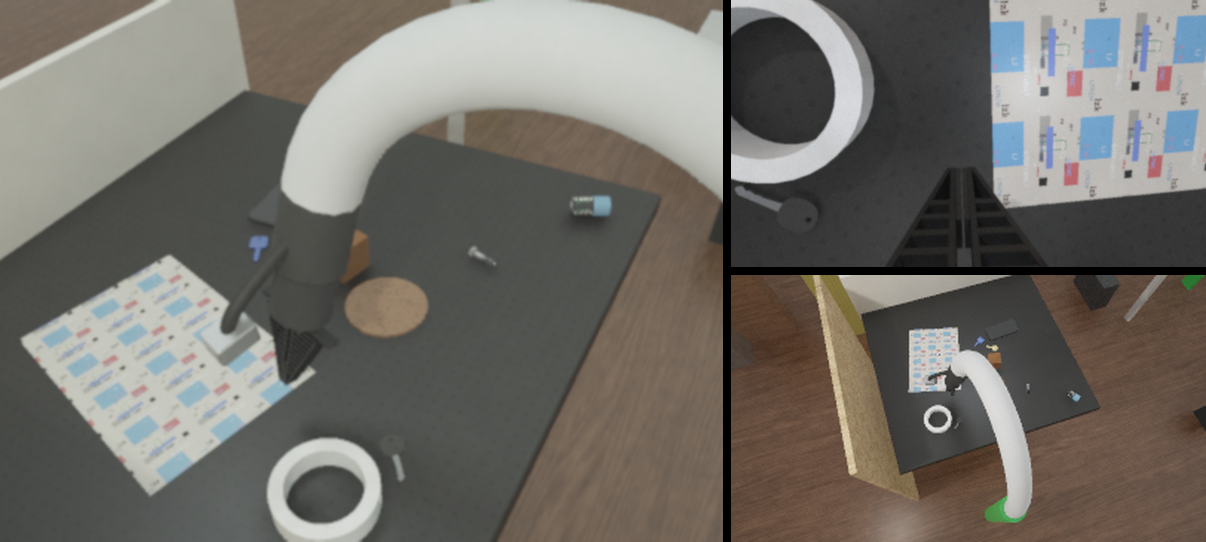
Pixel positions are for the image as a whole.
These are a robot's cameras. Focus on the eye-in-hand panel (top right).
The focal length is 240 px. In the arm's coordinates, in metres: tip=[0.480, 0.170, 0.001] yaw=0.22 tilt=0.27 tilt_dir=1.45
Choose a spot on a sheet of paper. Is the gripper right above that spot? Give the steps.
Sheet of paper: at (1123, 37)
Spot straight below the gripper: (952, 141)
Offset right in the picture: about 0.115 m
Offset up in the picture: about 0.064 m
Picture right, in the arm's axes = (cos(yaw), sin(yaw)) = (cos(0.22), sin(0.22)) = (0.976, 0.218)
Picture up, in the arm's axes = (-sin(yaw), cos(yaw)) = (-0.218, 0.976)
Move = offset right * picture right + offset up * picture up = 0.115 * (0.976, 0.218) + 0.064 * (-0.218, 0.976) = (0.098, 0.088) m
Target = tip + move = (0.480, 0.170) + (0.098, 0.088) = (0.578, 0.258) m
Length of the move = sqrt(0.098^2 + 0.088^2) = 0.132 m
Lined up (within 0.02 m)? 0.132 >= 0.02, so no
